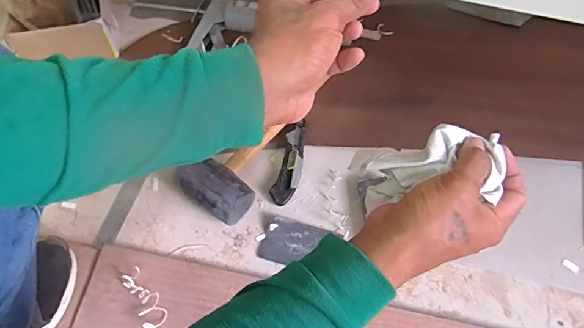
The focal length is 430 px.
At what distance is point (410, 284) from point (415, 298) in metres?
0.022

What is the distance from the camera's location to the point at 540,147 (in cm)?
68.0

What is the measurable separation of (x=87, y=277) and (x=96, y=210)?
108 millimetres

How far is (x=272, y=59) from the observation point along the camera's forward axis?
29.6 centimetres

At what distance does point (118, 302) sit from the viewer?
0.597 meters

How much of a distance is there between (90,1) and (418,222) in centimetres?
66.5

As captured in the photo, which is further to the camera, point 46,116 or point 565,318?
point 565,318

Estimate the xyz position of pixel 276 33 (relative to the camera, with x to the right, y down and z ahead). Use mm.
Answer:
(-11, -90, 301)

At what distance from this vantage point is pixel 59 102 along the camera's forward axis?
248 millimetres

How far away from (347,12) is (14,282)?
15.32 inches

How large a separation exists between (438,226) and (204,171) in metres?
0.392

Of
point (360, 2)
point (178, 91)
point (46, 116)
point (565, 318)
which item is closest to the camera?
point (46, 116)

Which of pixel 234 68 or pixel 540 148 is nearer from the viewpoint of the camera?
pixel 234 68

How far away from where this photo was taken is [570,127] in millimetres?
697

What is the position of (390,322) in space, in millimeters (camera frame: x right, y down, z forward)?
(136, 218, 596)

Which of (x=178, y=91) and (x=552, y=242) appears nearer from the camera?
(x=178, y=91)

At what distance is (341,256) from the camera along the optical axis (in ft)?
1.090

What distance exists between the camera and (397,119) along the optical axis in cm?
72.4

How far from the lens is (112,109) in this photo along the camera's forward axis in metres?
0.258

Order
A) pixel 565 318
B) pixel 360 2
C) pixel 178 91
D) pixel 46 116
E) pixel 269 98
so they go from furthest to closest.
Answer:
pixel 565 318 → pixel 360 2 → pixel 269 98 → pixel 178 91 → pixel 46 116

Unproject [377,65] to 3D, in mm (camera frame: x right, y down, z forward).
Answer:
(150, -173, 761)

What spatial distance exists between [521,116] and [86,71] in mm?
666

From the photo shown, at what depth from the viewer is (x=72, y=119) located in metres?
0.250
